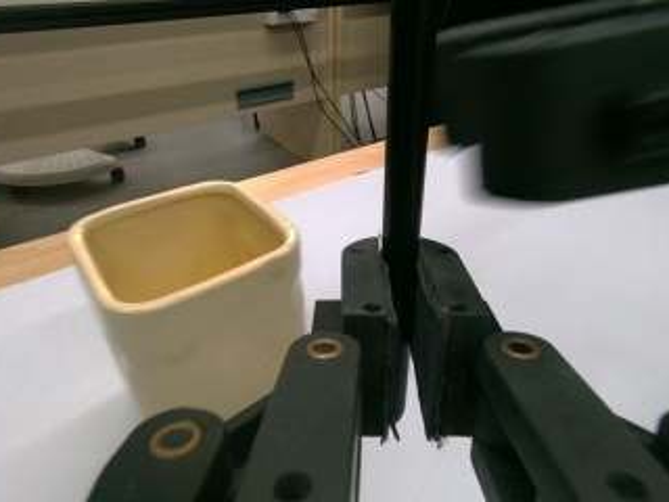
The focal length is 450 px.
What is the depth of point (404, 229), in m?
0.091
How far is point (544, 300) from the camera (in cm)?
32.6
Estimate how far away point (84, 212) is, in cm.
155.4
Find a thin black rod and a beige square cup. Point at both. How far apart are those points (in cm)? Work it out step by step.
Thin black rod: at (412, 153), depth ≈ 8.2 cm
Beige square cup: at (187, 254), depth ≈ 24.2 cm
Gap in the image plane ≈ 10.0 cm
Depth gap = 24.2 - 8.2 = 16.0 cm
Straight-line distance = sqrt(gap in the image plane^2 + depth gap^2) = sqrt(10.0^2 + 16.0^2) = 18.9 cm
